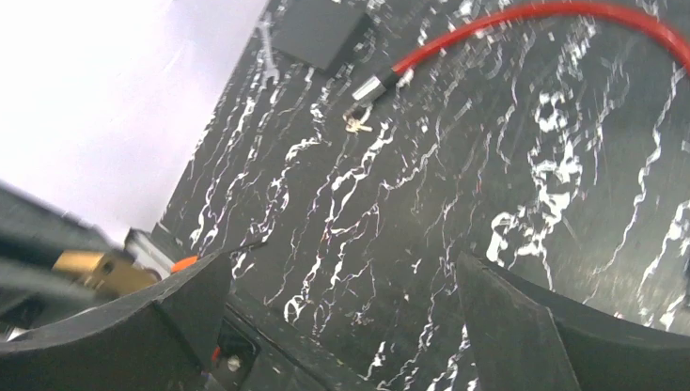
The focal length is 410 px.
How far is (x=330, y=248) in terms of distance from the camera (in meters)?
0.489

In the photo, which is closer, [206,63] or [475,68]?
[475,68]

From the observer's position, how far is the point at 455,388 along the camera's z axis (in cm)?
36.4

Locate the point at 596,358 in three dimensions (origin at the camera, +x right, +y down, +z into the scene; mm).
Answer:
(41, 27, 65)

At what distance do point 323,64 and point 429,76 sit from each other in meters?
0.156

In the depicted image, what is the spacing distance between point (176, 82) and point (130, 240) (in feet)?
1.009

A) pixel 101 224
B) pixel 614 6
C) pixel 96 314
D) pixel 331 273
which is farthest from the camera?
pixel 101 224

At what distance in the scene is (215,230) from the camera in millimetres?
630

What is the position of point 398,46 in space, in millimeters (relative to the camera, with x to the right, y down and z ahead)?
(66, -184, 509)

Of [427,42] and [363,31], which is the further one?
[363,31]

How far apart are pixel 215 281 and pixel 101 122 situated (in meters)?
0.673

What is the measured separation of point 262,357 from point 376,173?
0.892 ft

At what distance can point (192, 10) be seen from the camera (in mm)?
738

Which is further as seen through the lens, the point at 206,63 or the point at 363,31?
the point at 206,63

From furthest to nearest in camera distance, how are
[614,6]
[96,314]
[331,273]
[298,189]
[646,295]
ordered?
[298,189], [331,273], [614,6], [646,295], [96,314]

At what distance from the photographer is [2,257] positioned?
168mm

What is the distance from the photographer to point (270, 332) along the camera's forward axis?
0.513 m

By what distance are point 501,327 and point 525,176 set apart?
306 mm

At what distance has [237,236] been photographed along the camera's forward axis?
59.6cm

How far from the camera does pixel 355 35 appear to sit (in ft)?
1.805

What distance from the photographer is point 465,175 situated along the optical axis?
1.352 feet

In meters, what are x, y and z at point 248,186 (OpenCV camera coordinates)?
(-0.143, -0.013, 0.609)

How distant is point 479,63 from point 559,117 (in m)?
0.108
